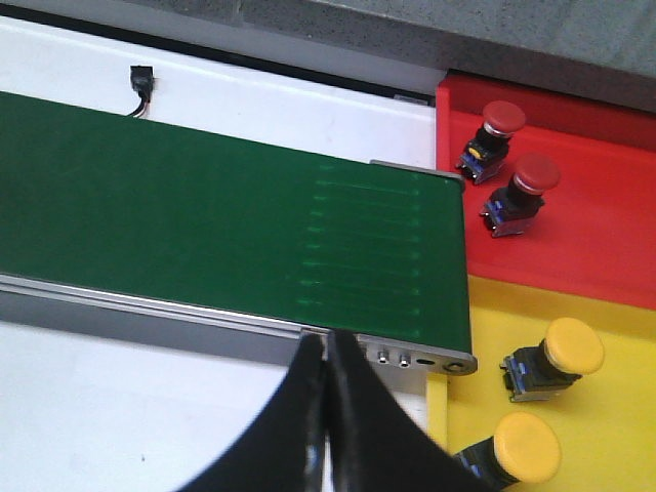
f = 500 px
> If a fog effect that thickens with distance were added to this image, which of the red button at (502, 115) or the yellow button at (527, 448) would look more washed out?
the red button
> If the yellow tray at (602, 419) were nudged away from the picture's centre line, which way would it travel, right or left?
right
